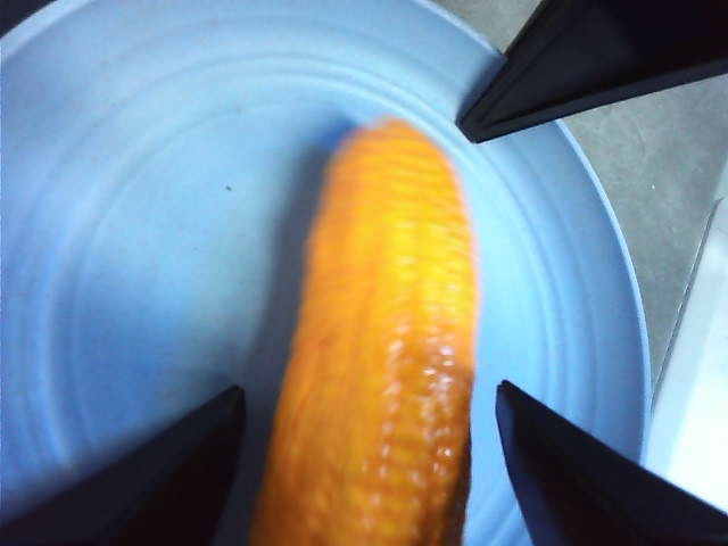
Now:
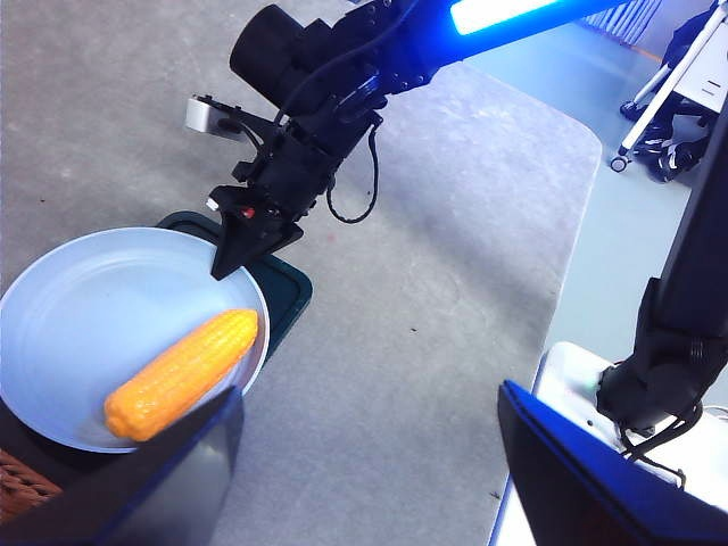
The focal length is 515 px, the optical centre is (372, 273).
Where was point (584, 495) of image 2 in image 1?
on the gripper
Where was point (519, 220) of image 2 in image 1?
out of view
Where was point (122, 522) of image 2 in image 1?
on the gripper
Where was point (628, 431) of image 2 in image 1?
out of view
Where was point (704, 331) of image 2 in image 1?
out of view
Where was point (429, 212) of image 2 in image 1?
out of view
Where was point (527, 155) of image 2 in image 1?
out of view
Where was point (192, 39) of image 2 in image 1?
out of view
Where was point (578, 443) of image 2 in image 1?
on the gripper
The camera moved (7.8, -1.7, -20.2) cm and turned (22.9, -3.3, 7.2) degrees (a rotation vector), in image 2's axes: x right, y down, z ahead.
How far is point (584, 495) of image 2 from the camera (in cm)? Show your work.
Match in image 1: it moves with the camera, so can't triangulate
Depth by eye ≈ 8.1 cm
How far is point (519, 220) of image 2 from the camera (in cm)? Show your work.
Match in image 1: out of view, so can't triangulate
Depth by eye ≈ 65.9 cm
